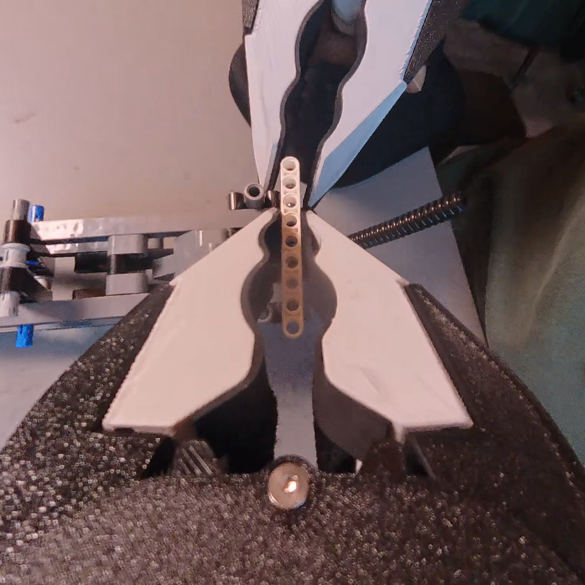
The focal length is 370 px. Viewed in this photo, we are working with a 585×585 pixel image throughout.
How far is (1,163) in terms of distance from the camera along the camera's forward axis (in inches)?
7.48

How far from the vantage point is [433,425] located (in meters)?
0.067

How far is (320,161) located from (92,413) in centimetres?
12.0

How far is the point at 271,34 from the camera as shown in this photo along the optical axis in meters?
0.138

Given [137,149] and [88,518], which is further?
[137,149]

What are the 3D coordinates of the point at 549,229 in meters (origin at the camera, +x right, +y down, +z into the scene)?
(0.159, -0.041, 0.223)

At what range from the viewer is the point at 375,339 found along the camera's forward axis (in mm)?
82

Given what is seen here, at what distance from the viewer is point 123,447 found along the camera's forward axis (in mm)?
64

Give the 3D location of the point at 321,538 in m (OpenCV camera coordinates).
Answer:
(0.004, 0.031, 0.051)

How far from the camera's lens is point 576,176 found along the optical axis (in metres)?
0.218

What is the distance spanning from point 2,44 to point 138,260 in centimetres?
16.9

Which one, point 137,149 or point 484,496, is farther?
point 137,149

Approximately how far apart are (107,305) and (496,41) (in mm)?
1944

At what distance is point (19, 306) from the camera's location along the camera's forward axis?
147 mm

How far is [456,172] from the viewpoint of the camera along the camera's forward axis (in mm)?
311

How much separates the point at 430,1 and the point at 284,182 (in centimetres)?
9.2

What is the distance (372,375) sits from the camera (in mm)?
75

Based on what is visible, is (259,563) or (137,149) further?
(137,149)

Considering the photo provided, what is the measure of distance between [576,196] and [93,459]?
0.265 meters

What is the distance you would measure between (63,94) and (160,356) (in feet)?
0.692

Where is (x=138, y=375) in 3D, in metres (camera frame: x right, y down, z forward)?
(-0.030, 0.016, 0.075)
